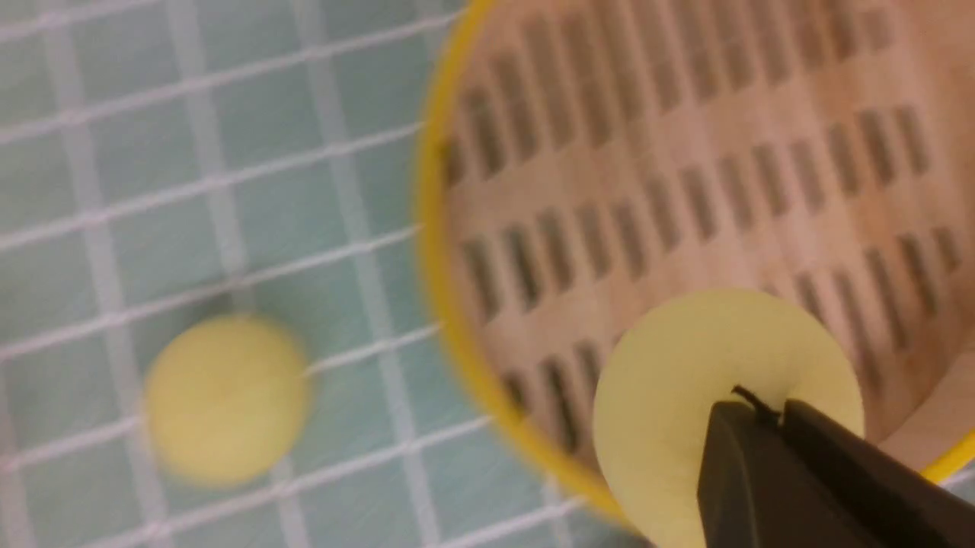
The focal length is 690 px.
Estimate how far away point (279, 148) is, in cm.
27.6
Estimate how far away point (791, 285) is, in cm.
25.0
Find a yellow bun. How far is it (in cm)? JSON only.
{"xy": [228, 396], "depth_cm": 23.3}
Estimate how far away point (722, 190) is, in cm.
25.5
